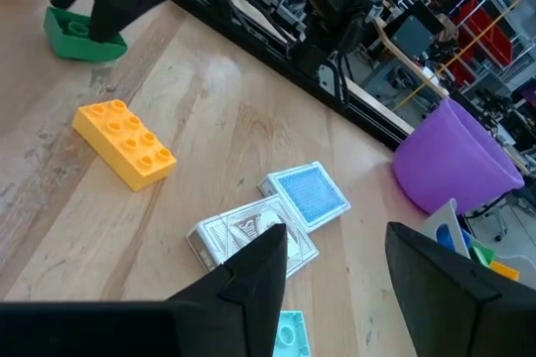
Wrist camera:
### In the approach direction, what's the distance between the fingertips and the small green plastic brick at (x=66, y=25), in centimeters? No need to be exact.
It's 17 cm.

### In the approach direction, what's the distance between the fingertips and the small blue plastic brick at (x=293, y=342), in centimeters? No need to be exact.
It's 7 cm.

### In the approach direction, what's the distance between the fingertips and the yellow brick at (x=109, y=127), in centimeters? No need to be exact.
It's 11 cm.

### Which way, up or down in the wrist camera picture, should the jaws move so they point straight at the small blue plastic brick at (x=293, y=342)?
Camera frame says down.

### Lateral shift needed to align the end effector with the small green plastic brick at (x=66, y=25), in centimeters? No need to be exact.
Estimate: 19 cm left.

### In which lateral direction, left or right, does the yellow brick at (x=109, y=127) sit relative to the gripper?
I'm going with left.

### State the lateral offset of the small blue plastic brick at (x=293, y=342) with respect to the gripper tips. Answer in centimeters. No need to be exact.
From here, 2 cm left.

